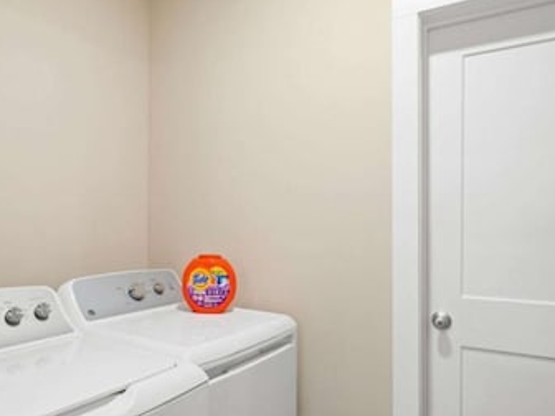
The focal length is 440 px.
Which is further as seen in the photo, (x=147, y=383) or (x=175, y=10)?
(x=175, y=10)

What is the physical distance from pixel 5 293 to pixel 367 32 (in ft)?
4.94

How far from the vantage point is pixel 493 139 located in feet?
5.25

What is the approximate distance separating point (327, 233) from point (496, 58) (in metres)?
0.82

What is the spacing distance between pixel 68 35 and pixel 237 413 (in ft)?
5.13

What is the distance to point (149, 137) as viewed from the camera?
7.05ft

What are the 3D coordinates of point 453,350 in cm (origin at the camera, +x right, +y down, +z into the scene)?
(62, 51, 163)

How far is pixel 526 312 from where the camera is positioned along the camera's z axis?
1.54 m

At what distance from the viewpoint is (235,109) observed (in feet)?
6.32

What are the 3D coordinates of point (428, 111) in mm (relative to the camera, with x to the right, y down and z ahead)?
(534, -346, 1687)

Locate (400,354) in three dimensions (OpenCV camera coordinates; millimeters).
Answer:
(421, 517, 1581)

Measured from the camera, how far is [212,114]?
1.98 metres

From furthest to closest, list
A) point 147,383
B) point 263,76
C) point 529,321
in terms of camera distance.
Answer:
point 263,76
point 529,321
point 147,383

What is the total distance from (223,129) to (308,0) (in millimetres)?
606

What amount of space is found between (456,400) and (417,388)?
0.17 meters

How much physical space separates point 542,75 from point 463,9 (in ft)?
1.10

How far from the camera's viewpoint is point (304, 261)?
1.76 metres

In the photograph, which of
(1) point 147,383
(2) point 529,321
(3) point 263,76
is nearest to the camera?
(1) point 147,383

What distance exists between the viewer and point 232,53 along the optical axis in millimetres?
1942

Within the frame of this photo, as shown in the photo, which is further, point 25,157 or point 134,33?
point 134,33

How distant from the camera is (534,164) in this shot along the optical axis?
5.08ft

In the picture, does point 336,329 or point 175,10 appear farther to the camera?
point 175,10

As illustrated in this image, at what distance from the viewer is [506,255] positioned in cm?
158
